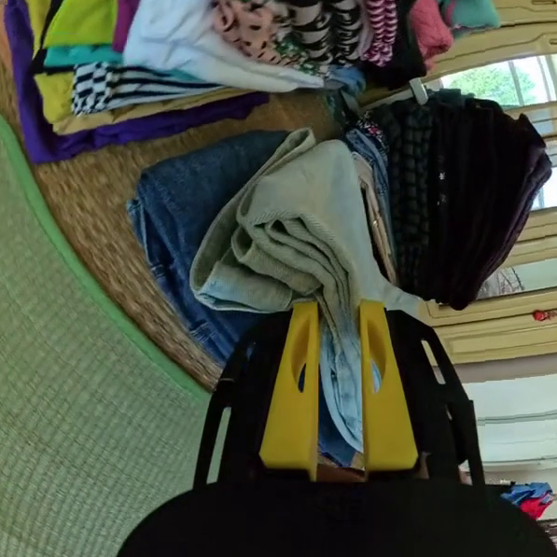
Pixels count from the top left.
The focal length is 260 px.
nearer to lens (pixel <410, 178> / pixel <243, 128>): Pixel <243, 128>.
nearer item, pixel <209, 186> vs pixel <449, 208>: Pixel <209, 186>.
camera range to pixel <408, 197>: 23.3 in.
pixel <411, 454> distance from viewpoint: 2.0 in.
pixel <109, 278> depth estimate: 10.9 in.
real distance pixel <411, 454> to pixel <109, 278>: 12.8 in.
